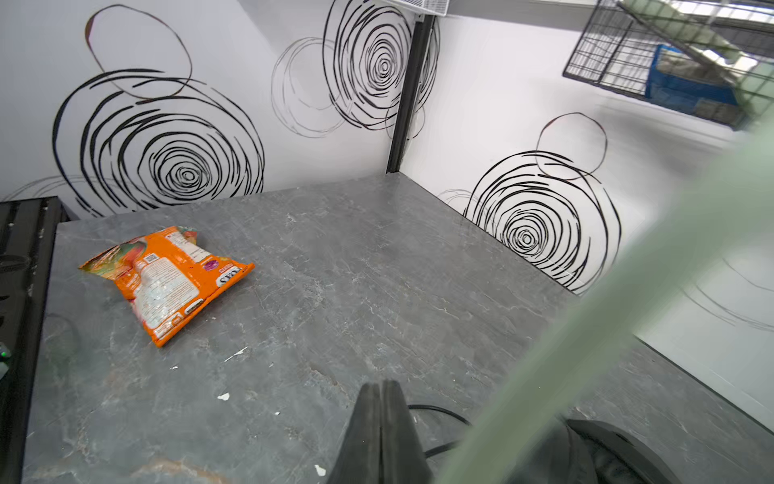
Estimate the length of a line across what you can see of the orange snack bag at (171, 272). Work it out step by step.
Physical size ~ 12.2 cm
Edges: (142, 237), (202, 308)
Size in the image = sqrt((202 - 142)**2 + (308 - 237)**2) = 93 px
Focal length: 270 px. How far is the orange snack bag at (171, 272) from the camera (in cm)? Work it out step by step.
Depth = focal length * physical size / size in the image = 270 * 12.2 / 93 = 35.4 cm
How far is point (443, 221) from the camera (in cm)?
63.5
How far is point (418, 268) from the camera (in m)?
0.487
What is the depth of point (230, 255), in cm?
42.4
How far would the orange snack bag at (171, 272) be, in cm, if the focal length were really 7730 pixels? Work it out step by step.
Depth = focal length * physical size / size in the image = 7730 * 12.2 / 93 = 1014.0 cm
